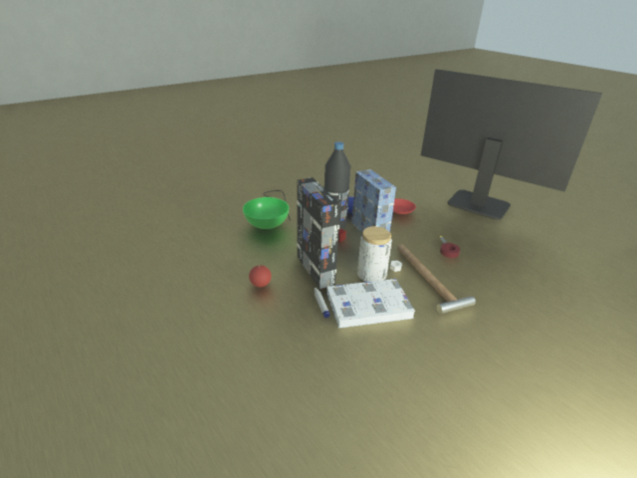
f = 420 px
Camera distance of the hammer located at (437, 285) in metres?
1.23
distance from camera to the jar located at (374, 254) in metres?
1.20
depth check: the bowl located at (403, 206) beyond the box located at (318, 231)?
Yes
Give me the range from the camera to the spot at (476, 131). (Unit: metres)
1.60
